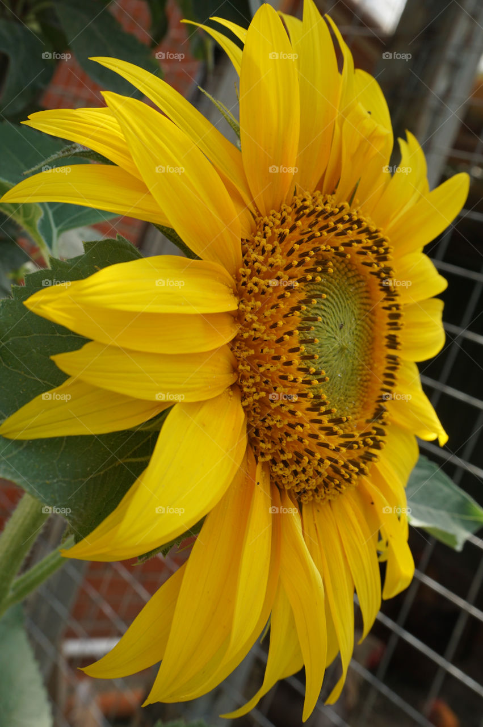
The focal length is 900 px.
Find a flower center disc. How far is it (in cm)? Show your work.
Position in the image: (316, 345)
Edge pixels: (316, 192), (316, 500)
Span in pixels = 500 - 192 = 308 px
Actual span ≈ 11.1 cm
Depth = focal length × actual span / span in pixels = 900 × 11.1 / 308 = 32.4 cm
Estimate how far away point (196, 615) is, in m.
0.270
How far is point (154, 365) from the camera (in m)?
0.257
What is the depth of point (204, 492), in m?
0.257
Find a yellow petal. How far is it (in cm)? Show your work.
Position in the image: (220, 589)
Edge pixels: (176, 701), (252, 459)
Span in pixels = √((252 - 176)² + (701 - 459)²) = 254 px
Actual span ≈ 7.7 cm
Depth = focal length × actual span / span in pixels = 900 × 7.7 / 254 = 27.3 cm
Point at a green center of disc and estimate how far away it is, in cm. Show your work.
Position in the image: (343, 336)
Edge pixels: (339, 262), (347, 414)
Span in pixels = √((347 - 339)² + (414 - 262)²) = 152 px
Actual span ≈ 6.0 cm
Depth = focal length × actual span / span in pixels = 900 × 6.0 / 152 = 35.5 cm
